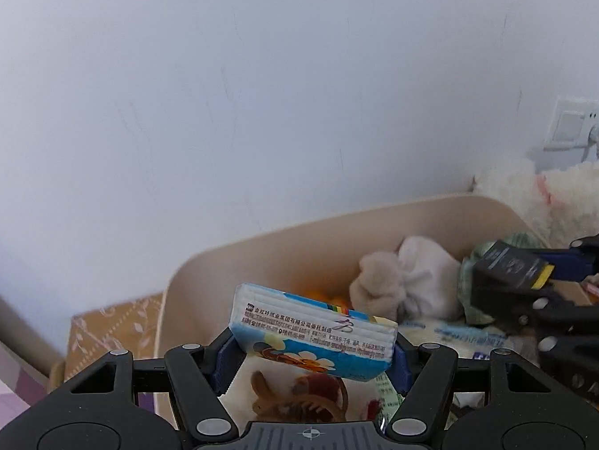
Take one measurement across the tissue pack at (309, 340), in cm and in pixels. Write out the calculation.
True size ≈ 2.6 cm
Opposite edges: (302, 367), (319, 302)
Size in the image = √((319 - 302)² + (367 - 302)²) = 67 px
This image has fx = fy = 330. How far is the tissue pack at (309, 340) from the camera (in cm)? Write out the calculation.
Distance from the camera = focal length · true size / size in the image = 330 · 2.6 / 67 = 12.8 cm
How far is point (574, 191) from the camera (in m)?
0.309
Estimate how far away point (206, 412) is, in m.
0.066
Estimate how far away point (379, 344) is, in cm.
11.7
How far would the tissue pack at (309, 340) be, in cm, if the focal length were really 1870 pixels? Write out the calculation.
Distance from the camera = focal length · true size / size in the image = 1870 · 2.6 / 67 = 72.6 cm
